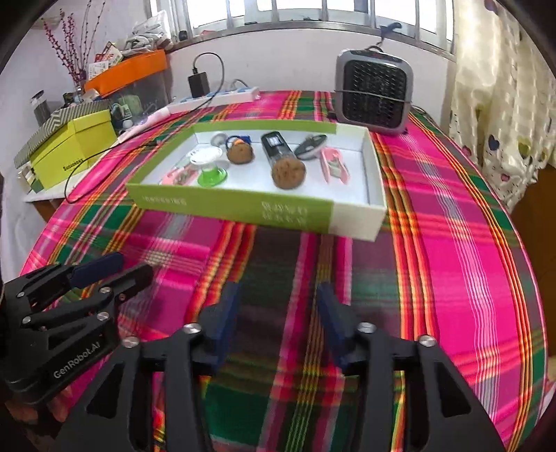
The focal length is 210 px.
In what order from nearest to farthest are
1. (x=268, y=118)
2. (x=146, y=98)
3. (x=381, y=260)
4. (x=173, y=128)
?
(x=381, y=260) < (x=268, y=118) < (x=173, y=128) < (x=146, y=98)

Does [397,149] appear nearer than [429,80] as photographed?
Yes

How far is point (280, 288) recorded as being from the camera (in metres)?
0.140

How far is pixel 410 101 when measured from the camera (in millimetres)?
221

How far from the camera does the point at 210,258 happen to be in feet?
0.522

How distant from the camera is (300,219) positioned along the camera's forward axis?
0.158 meters

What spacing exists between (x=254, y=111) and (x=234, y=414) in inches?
17.64

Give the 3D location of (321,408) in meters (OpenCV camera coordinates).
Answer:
(0.025, 0.096, 0.087)

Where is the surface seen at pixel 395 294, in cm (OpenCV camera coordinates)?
(8.3, 4.2, 12.8)

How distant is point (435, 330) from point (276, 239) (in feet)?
0.457

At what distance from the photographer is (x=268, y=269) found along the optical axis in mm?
150

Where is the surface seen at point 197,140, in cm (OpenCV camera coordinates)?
(-11.9, -13.9, 28.5)

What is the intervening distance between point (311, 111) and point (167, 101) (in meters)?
0.537

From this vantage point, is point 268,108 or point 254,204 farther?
point 268,108

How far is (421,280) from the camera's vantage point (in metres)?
0.131

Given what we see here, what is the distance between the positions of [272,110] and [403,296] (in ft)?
1.270

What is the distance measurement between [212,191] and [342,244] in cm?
10.7

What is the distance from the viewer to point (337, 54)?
0.429 metres

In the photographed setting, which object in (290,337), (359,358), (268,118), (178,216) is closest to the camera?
(359,358)

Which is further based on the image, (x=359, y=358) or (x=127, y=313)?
(x=127, y=313)

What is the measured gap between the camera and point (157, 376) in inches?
3.92

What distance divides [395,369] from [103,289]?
16.1cm

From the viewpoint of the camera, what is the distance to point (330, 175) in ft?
0.678
